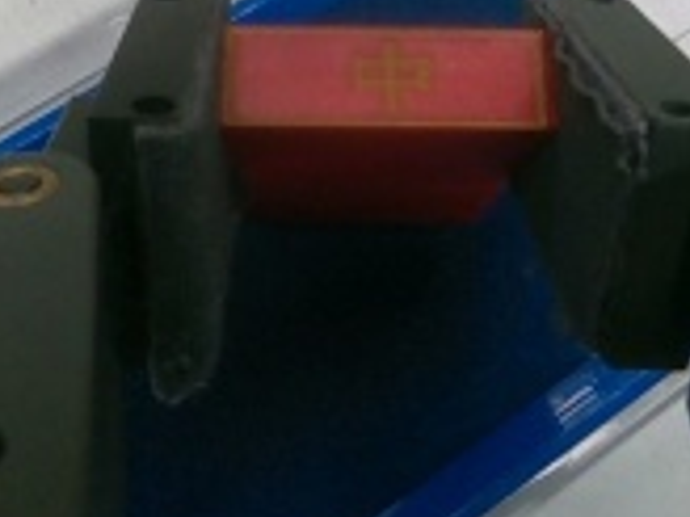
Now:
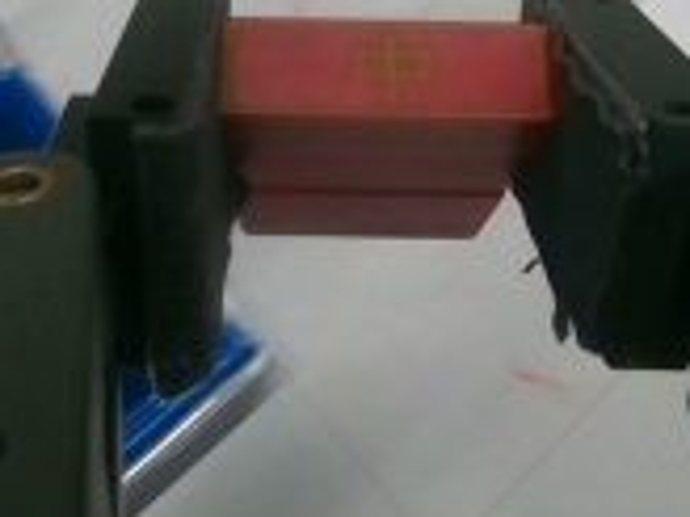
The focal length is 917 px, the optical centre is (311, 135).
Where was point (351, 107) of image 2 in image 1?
moved
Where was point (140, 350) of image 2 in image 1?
on the gripper
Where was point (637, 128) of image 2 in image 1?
on the gripper
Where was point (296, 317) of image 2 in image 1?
out of view
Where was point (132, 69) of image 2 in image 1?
on the gripper
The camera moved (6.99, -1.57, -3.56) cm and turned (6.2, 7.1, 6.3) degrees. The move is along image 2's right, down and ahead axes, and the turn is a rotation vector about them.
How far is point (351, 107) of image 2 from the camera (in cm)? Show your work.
Same point in image 1: it moved, so can't triangulate
Depth ≈ 9.7 cm
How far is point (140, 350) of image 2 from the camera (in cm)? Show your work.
Same point in image 1: it moves with the camera, so can't triangulate
Depth ≈ 8.8 cm
